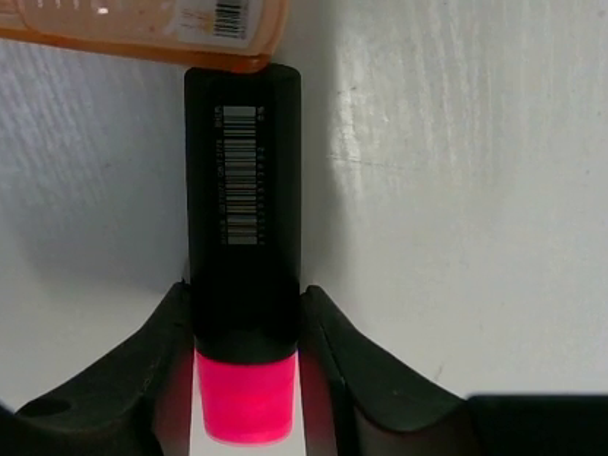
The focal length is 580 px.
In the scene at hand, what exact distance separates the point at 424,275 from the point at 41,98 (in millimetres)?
105

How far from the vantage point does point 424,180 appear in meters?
0.14

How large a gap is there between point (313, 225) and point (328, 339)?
0.148ft

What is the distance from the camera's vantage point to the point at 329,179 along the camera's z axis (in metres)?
0.14

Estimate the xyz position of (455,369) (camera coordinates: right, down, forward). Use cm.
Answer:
(4.6, 4.3, 17.9)

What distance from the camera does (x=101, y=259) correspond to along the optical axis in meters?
0.14

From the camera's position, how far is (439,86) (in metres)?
0.13

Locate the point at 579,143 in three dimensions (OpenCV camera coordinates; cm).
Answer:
(6.6, -2.0, 14.2)

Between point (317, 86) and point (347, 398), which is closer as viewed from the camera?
point (347, 398)

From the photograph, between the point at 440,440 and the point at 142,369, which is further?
the point at 142,369

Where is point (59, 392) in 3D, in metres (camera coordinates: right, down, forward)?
(-0.034, 0.023, 0.079)

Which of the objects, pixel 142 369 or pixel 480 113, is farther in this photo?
pixel 480 113

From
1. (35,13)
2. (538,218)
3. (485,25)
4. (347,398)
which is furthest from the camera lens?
(538,218)

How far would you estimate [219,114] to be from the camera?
116 millimetres

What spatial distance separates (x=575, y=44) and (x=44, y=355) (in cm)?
15.6

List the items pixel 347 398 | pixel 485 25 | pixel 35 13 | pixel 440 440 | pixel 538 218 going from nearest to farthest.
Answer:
pixel 440 440
pixel 347 398
pixel 35 13
pixel 485 25
pixel 538 218

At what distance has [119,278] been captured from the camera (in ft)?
0.48

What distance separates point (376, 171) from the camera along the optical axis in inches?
5.50

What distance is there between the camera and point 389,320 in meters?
0.17

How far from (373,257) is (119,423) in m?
0.10

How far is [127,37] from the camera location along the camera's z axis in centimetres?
10.5

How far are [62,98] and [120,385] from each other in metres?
0.07
